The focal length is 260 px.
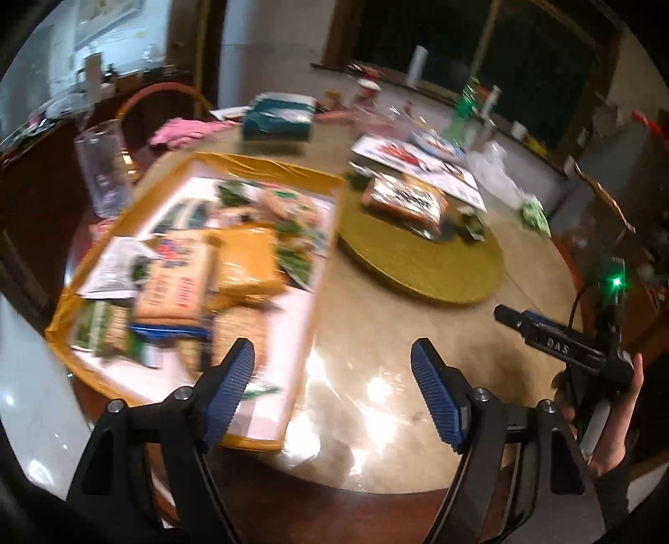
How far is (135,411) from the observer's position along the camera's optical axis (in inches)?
2.44

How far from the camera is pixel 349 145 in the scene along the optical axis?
57.4 cm

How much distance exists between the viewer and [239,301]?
190 mm

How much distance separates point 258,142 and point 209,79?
1354 mm

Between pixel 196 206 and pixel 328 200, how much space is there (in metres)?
0.172

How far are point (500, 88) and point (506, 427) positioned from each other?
72.57 inches

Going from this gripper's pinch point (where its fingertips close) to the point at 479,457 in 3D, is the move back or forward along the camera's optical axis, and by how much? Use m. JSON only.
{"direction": "back", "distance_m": 0.083}

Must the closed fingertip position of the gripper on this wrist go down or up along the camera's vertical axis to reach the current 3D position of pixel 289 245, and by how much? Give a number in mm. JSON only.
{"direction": "up", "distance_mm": 63}

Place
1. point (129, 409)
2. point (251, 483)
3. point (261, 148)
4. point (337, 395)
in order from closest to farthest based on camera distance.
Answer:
1. point (129, 409)
2. point (251, 483)
3. point (337, 395)
4. point (261, 148)

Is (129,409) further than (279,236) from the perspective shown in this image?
No

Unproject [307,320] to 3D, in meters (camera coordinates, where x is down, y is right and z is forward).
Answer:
(0.038, -0.022, 0.223)

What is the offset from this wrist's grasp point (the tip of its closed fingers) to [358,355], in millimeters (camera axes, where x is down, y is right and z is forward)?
(44, 27, 118)

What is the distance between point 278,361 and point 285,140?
43.0 cm

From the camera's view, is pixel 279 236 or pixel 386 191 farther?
pixel 386 191

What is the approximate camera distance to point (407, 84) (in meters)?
1.195

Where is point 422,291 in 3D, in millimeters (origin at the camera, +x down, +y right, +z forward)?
(18, 109, 295)

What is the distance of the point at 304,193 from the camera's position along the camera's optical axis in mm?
334

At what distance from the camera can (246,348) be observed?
4.21 inches

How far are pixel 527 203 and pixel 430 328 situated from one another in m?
0.557

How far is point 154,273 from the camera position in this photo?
0.579ft

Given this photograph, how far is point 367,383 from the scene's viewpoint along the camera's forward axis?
23.1 cm

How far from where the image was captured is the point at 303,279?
0.232 m

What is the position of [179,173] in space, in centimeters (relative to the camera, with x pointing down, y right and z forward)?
(-13.8, -20.5, 28.1)

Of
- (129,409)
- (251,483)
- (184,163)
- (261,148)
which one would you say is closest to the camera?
(129,409)

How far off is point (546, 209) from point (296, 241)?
2.004 m

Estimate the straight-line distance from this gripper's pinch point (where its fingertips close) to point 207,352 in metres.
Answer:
0.101
